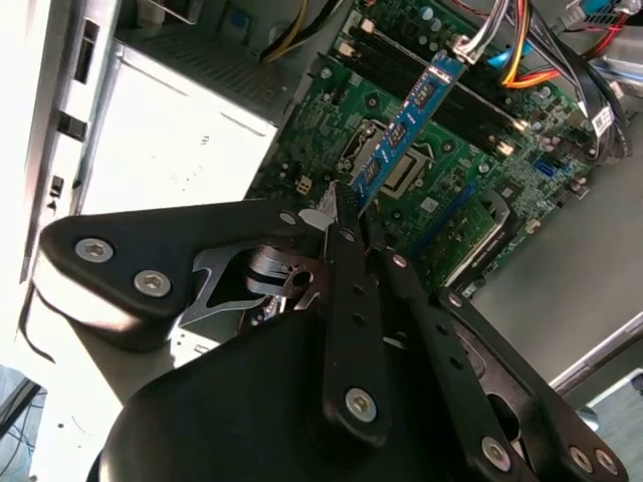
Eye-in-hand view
Query: Checking: how far is the surface at [126, 320] from my camera right now? Round it.
Result: 3 in
Query: Checking: how far is the surface at [188, 151] from my camera right now? Round it.
Result: 8 in
Query: Checking: how far is the surface at [506, 131] from my camera right now? Round it.
Result: 12 in
